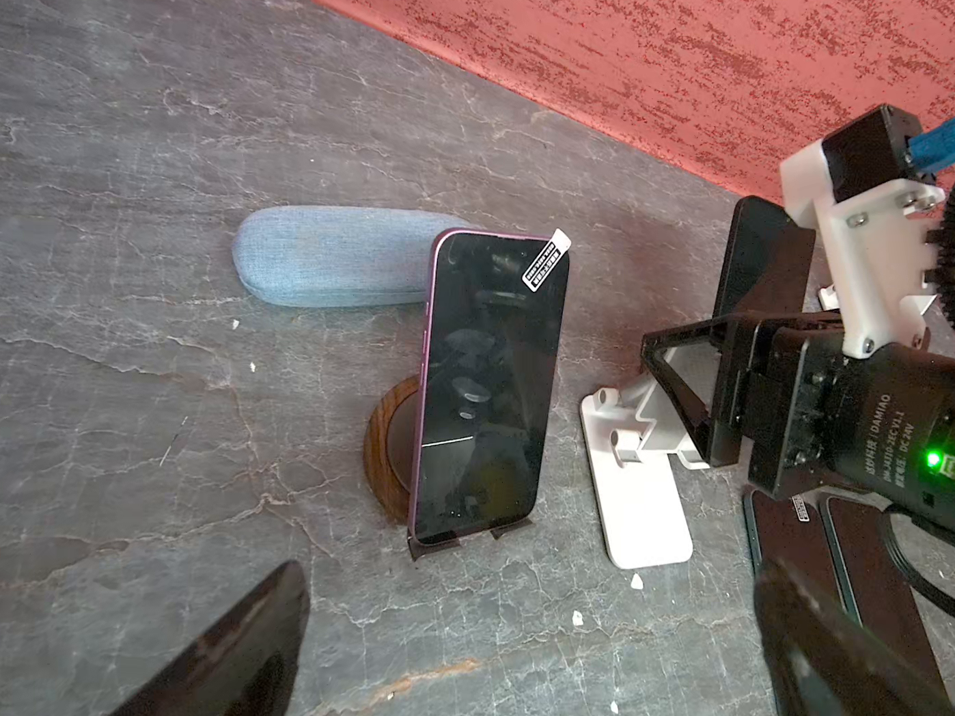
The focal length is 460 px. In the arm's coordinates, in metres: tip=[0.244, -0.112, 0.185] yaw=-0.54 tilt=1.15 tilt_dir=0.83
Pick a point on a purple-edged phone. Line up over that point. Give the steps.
Purple-edged phone: pixel (492, 321)
Where the gripper would land: (382, 648)
Offset right in the image ≈ 0.012 m
Offset up in the image ≈ 0.114 m
Image right, in the arm's axes = (cos(yaw), sin(yaw)) = (cos(-0.54), sin(-0.54)) = (0.858, -0.514)
Image up, in the arm's axes = (-sin(yaw), cos(yaw)) = (0.514, 0.858)
Move = offset right × image right + offset up × image up = 0.012 × (0.858, -0.514) + 0.114 × (0.514, 0.858) = (0.069, 0.092) m
New position = tip + move = (0.244, -0.112) + (0.069, 0.092) = (0.313, -0.020) m
Length of the move = √(0.069² + 0.092²) = 0.115 m
Lined up before the move (within 0.02 m)? 0.115 ≥ 0.02, so no
